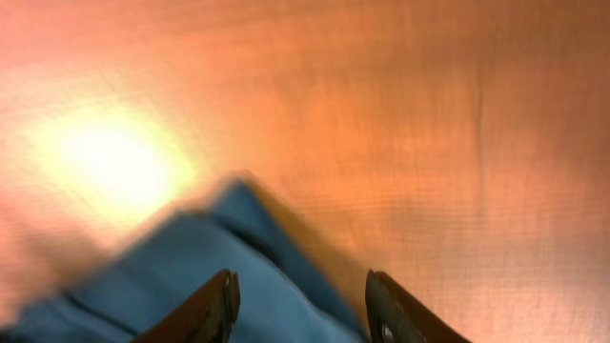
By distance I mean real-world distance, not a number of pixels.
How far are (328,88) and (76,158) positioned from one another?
177 mm

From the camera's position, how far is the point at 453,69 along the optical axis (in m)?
0.183

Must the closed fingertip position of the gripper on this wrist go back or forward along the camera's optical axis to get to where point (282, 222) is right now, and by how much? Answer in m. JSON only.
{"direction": "forward", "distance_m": 0.100}

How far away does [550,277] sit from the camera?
17.7 centimetres

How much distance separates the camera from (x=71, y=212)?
211 mm

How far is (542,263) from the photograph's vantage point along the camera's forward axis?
178mm

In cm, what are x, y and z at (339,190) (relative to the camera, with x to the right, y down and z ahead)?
(2.3, 1.2, 19.1)

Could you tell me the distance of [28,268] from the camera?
0.704 feet

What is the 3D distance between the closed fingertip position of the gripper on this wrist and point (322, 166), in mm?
105

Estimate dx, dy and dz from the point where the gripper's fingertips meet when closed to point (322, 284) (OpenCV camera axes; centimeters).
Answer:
(1.3, 3.6, 9.7)

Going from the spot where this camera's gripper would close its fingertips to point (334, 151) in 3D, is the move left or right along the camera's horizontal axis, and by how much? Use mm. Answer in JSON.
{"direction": "right", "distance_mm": 20}

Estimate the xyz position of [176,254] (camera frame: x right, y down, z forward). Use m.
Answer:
(-0.082, 0.055, 0.202)

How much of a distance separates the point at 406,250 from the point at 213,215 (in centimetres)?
12.2

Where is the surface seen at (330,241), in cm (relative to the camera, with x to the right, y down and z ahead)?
(1.7, 4.4, 19.1)

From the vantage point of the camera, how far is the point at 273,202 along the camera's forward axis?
195 millimetres

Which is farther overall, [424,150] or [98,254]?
[98,254]

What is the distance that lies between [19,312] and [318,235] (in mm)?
218

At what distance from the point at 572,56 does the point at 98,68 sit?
0.969ft

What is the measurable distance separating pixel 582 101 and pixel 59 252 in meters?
0.344

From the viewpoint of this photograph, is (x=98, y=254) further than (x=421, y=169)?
Yes

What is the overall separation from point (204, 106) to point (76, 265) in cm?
14.1

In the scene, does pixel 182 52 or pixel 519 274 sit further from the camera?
pixel 182 52

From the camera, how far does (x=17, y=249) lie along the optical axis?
0.706 ft

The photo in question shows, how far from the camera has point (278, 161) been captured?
0.639 ft

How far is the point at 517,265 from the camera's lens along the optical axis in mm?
179
